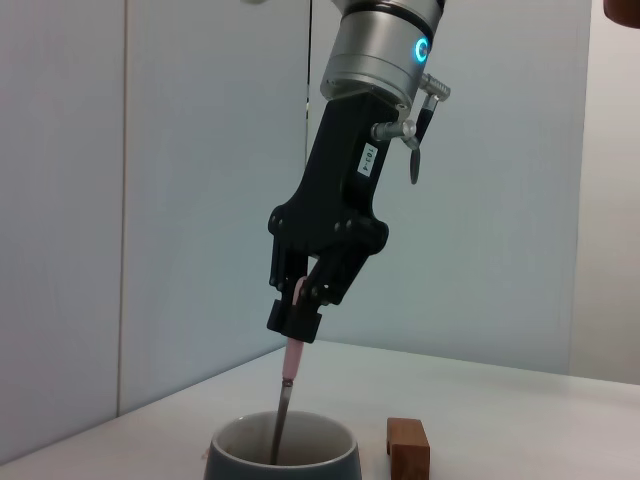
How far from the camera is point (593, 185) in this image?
1.932 metres

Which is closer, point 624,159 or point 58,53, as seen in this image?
point 58,53

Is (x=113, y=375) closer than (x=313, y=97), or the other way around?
(x=113, y=375)

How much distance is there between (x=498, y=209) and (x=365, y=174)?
56.9 cm

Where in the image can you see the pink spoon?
[291, 370]

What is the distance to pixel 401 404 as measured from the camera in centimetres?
66.8

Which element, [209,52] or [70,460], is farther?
[209,52]

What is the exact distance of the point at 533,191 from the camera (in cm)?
85.5

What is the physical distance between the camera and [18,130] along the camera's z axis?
47.6cm

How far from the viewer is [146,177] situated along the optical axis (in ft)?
2.029

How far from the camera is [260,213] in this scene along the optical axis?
0.846m

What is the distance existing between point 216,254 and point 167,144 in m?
0.159

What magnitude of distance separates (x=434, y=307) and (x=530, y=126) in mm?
291

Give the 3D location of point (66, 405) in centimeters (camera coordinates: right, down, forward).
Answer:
(-21.6, 14.3, 53.9)

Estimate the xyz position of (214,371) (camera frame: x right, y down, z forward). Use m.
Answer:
(-0.122, 0.160, 0.758)

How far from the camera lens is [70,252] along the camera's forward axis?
0.533m

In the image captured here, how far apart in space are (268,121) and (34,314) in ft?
1.481

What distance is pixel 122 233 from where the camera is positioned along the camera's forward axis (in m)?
0.591
